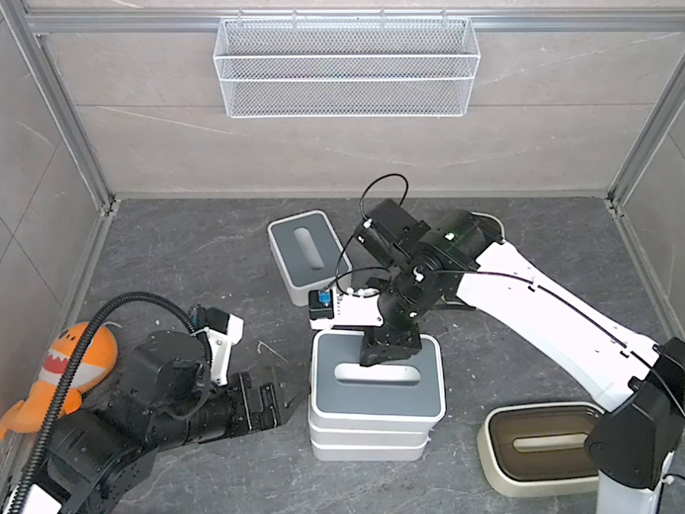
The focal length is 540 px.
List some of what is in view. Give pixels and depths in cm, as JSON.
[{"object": "bamboo lid tissue box", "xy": [322, 433], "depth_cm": 80.1}]
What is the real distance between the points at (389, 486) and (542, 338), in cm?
44.7
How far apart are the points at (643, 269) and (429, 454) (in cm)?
65.9
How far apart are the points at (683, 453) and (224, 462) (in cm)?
73.5
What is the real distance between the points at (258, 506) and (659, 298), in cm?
89.0
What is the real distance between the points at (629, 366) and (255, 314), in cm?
69.8
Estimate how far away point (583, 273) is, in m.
1.102
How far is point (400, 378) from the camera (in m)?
0.804
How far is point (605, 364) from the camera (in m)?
0.475
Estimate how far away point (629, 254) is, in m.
1.153
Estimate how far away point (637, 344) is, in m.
0.487
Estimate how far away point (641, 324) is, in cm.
102.6
